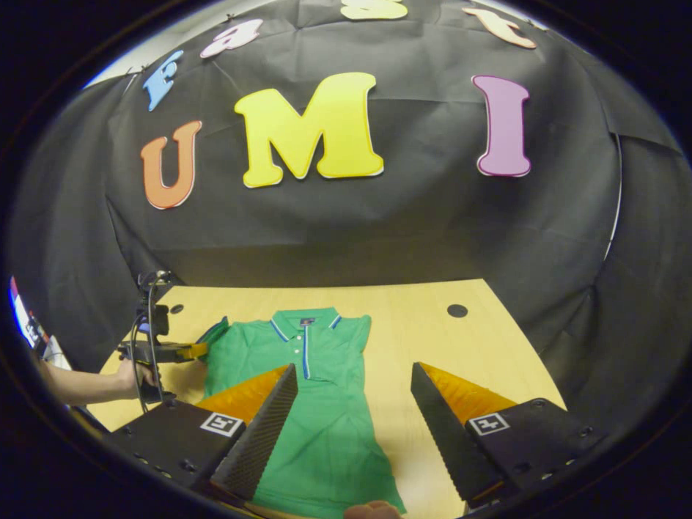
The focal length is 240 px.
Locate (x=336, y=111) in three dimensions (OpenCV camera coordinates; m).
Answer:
(-0.024, -0.371, 0.422)

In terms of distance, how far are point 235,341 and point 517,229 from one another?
2.558 ft

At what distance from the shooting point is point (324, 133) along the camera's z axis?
1.475 ft

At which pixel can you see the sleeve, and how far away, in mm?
[213, 333], 471 mm

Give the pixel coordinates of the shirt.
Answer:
[325, 421]

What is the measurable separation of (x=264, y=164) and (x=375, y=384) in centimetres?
59.1

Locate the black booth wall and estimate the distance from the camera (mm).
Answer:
(354, 237), 579 mm

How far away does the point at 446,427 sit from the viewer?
0.072m

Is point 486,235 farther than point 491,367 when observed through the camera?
Yes

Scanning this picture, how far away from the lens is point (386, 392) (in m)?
0.352

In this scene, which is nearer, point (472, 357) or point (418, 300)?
point (472, 357)

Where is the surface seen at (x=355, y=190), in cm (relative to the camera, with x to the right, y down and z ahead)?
(2.0, -17.7, 51.1)

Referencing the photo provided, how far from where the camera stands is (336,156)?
1.554 ft

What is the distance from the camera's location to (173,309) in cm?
61.4

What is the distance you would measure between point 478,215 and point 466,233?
0.209ft

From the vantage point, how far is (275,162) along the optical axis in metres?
0.495

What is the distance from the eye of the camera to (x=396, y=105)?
1.307 feet

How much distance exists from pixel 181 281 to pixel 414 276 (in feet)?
2.691

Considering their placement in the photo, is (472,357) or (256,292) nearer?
(472,357)

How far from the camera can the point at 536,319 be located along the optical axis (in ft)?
1.897
